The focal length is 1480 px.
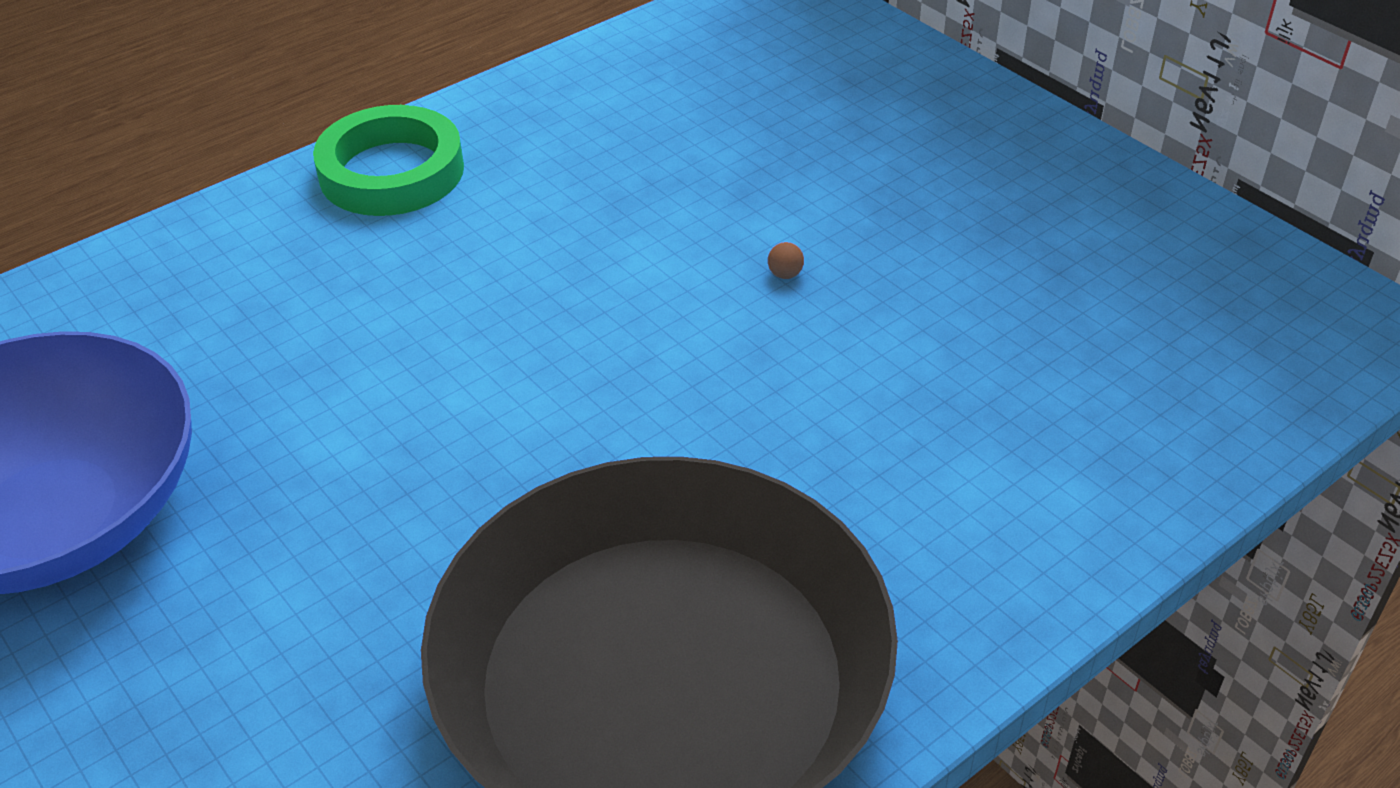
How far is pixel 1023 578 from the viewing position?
0.825m

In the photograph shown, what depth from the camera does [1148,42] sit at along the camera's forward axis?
1075mm

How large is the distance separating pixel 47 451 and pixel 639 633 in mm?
390

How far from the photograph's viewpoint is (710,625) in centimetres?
80.0

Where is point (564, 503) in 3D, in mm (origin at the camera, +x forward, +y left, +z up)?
(825, 76, -61)

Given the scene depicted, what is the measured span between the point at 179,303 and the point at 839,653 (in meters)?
0.521

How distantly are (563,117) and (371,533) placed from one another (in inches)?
17.04

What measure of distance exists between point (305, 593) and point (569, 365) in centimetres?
22.8

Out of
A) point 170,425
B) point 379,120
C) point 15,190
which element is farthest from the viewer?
point 15,190

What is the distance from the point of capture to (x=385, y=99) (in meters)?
2.758

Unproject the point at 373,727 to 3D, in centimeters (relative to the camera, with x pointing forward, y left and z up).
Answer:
(76.2, 16.8, -17.2)

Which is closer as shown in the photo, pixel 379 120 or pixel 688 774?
pixel 688 774

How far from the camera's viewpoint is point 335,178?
3.495 ft

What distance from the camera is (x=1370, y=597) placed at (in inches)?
45.30

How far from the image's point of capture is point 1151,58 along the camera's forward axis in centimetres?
107.9

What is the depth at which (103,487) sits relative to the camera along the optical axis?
34.63 inches

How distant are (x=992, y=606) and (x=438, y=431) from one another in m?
0.351

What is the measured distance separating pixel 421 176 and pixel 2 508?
36.4cm

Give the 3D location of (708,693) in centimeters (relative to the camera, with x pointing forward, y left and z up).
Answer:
(76.9, -0.4, -15.6)

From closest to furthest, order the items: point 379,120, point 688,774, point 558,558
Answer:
point 688,774
point 558,558
point 379,120

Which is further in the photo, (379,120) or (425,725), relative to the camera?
(379,120)

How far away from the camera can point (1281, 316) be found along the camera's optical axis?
979mm
